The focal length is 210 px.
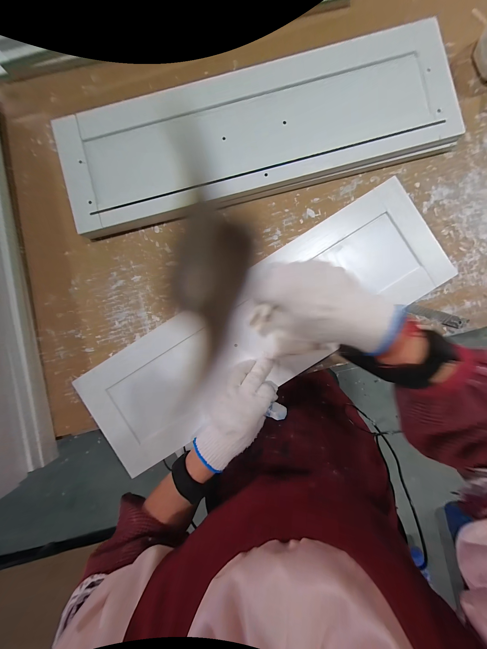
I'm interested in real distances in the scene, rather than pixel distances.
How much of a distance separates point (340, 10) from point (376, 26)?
0.07 m

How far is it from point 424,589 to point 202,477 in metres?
0.22

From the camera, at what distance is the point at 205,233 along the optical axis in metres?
0.33

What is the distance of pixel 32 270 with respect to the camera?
1.084ft

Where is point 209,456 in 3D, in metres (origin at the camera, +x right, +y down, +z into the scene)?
(-0.044, 0.172, 0.272)

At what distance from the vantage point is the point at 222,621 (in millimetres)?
120

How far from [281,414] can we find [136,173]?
421 millimetres

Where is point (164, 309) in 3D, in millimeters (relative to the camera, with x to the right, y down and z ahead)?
(-128, -25, 338)

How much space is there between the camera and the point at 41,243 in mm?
325

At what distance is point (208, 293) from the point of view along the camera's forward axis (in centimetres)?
33.8

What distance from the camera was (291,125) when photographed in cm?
31.6

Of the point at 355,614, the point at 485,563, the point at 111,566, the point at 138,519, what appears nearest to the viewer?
the point at 355,614

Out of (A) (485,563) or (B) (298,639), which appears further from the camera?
(A) (485,563)

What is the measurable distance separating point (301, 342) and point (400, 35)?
1.579 ft

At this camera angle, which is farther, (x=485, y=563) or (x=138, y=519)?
(x=138, y=519)

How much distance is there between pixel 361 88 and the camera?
310 mm

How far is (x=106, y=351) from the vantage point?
33.9 centimetres

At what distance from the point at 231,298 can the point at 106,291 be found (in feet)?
0.66

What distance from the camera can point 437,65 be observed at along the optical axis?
0.30 meters

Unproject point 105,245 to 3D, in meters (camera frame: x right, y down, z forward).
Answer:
(-0.221, -0.127, 0.335)

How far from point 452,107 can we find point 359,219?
7.88 inches

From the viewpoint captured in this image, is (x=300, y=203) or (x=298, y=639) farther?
(x=300, y=203)

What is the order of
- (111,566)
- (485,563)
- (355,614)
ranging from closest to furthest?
(355,614), (485,563), (111,566)
